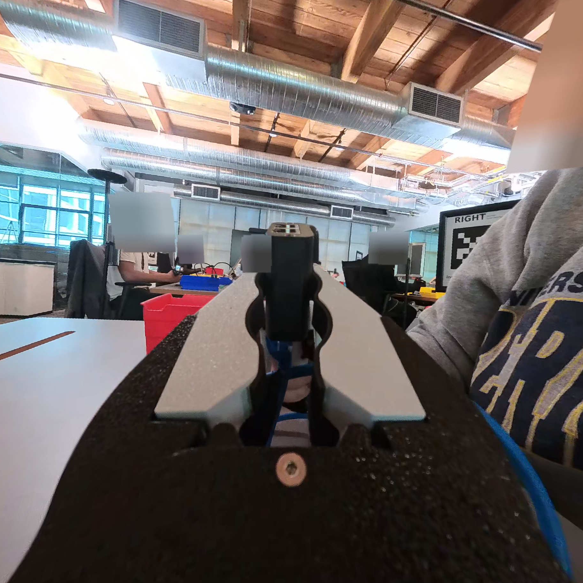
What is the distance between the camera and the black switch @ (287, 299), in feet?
It's 0.4 ft away.
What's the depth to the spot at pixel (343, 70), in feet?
Roughly 9.8 ft from the viewpoint.
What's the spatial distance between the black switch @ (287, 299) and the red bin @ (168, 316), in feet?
About 1.1 ft.
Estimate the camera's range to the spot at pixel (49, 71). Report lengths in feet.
Around 10.9 ft.
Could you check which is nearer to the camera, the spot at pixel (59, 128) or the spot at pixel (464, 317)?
The spot at pixel (464, 317) is the nearer one.
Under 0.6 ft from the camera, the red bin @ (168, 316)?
No
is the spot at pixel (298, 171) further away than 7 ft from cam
Yes
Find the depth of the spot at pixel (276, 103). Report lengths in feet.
The camera is 8.7 ft from the spot at pixel (276, 103).
